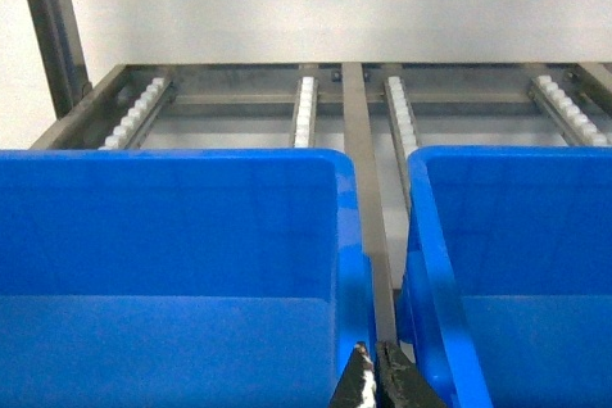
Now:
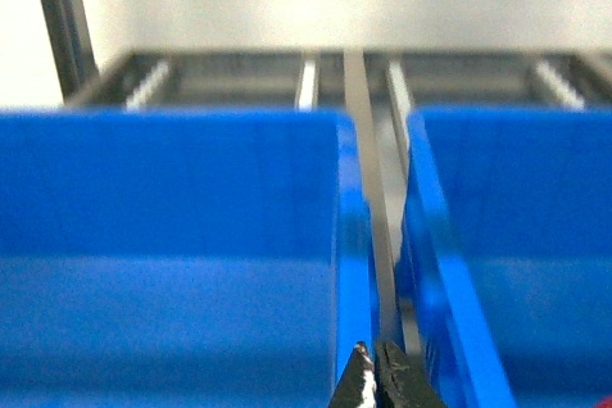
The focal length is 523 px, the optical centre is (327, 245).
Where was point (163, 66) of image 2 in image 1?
[158, 79]
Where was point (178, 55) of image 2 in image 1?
[174, 68]
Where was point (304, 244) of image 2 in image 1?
[302, 283]
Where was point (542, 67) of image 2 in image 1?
[544, 79]
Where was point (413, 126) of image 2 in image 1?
[414, 165]
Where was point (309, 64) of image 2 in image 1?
[307, 76]
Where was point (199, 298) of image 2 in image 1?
[194, 342]
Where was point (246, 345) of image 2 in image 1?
[243, 395]
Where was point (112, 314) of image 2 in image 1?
[103, 361]
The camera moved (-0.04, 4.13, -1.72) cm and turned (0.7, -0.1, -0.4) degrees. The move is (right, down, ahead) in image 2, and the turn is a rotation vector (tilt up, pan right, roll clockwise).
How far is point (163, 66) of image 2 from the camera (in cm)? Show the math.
In image 1: (158, 79)
Lens distortion: small
With the camera's turn undone = (158, 79) rotated by (-0.7, 0.1, 0.4) degrees = (161, 85)
Parallax in y = 85 - 66 = 19 px
Pixels from centre = 85 - 245 = -160 px
Depth = (focal length * move down - pixels from centre * move ahead) / parallax = (523 * 4.13 - (-160) * (-1.72)) / 19 = (2159.99 - 275.2) / 19 = 1884.79 / 19 = 99.2 cm
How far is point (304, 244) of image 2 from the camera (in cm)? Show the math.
In image 1: (302, 283)
Lens distortion: small
With the camera's turn undone = (302, 283) rotated by (-0.7, 0.1, 0.4) degrees = (303, 289)
Parallax in y = 289 - 244 = 45 px
Pixels from centre = 289 - 245 = 44 px
Depth = (focal length * move down - pixels from centre * move ahead) / parallax = (523 * 4.13 - 44 * (-1.72)) / 45 = (2159.99 - (-75.68)) / 45 = 2235.67 / 45 = 49.7 cm
